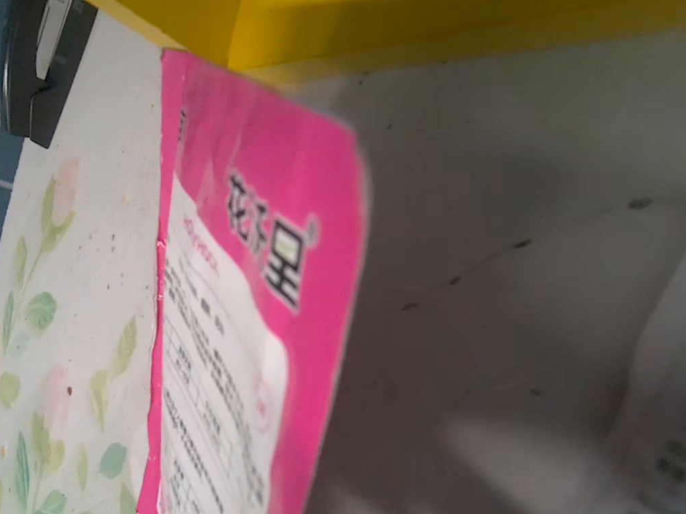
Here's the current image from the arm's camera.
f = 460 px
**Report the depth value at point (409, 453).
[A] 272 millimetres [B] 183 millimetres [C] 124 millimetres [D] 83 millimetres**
[C]

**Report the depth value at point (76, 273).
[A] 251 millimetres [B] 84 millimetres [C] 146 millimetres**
[A]

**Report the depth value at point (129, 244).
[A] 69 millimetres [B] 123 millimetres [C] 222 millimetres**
[C]

